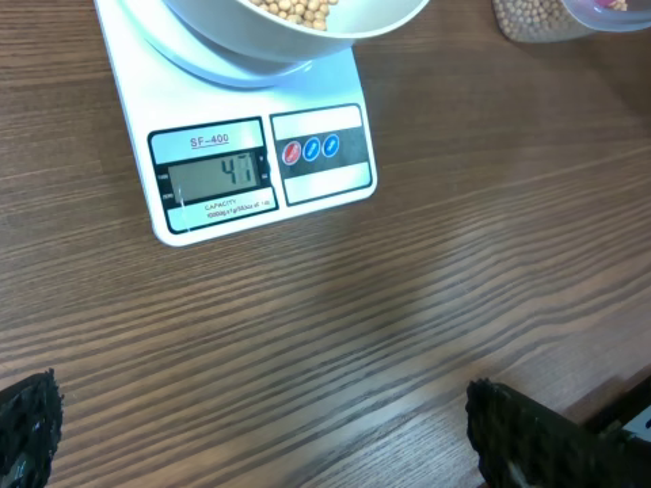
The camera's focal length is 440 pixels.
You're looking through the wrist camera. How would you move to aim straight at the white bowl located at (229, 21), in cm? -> 1.9 centimeters left and 7.6 centimeters up should do it.
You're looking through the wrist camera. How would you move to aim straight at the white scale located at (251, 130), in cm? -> 1.4 centimeters left and 2.0 centimeters up should do it.
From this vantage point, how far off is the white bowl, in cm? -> About 18.4 centimeters from the camera.
